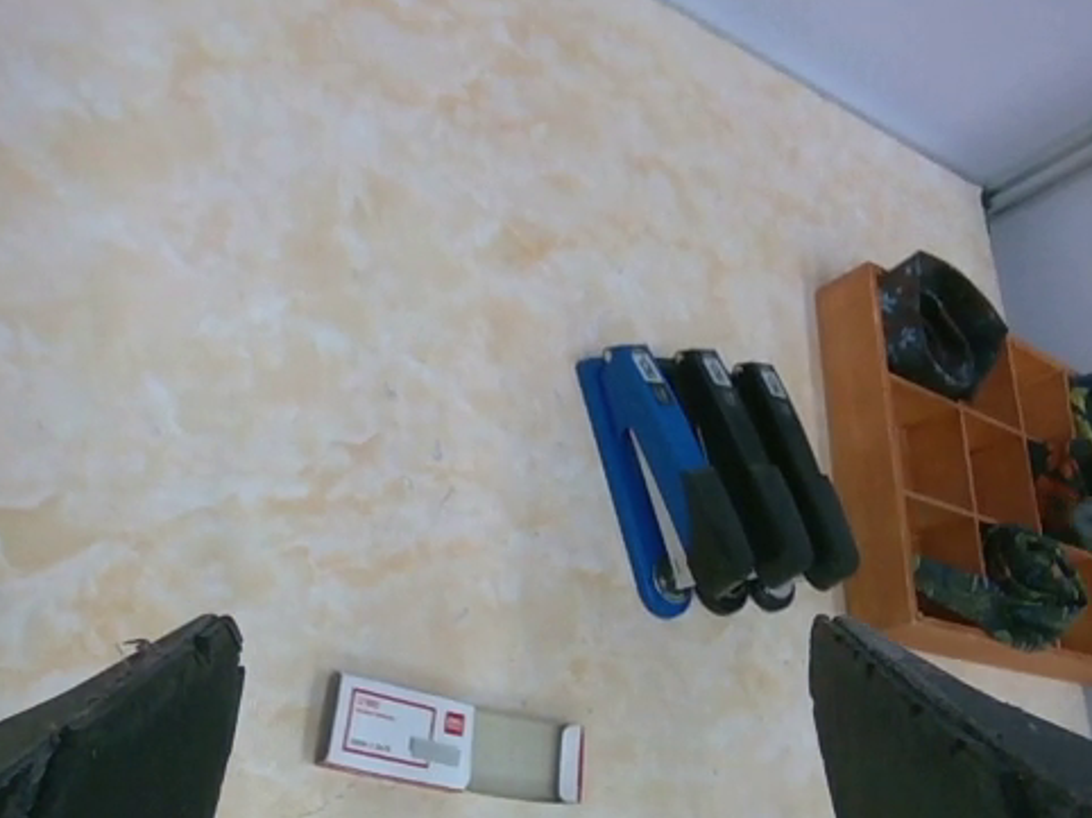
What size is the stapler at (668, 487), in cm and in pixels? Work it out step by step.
Actual span ~ 14.5 cm
Edge pixels: (627, 348), (704, 604)
Span in pixels = sqrt((704 - 627)**2 + (604 - 348)**2) = 267 px
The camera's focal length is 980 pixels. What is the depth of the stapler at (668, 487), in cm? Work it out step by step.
Distance = focal length * actual span / span in pixels = 980 * 14.5 / 267 = 53.2 cm
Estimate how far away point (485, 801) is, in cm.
45.1
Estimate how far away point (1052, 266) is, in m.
0.942
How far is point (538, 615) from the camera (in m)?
0.497
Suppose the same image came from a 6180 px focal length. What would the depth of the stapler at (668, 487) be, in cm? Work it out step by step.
Distance = focal length * actual span / span in pixels = 6180 * 14.5 / 267 = 335.6 cm
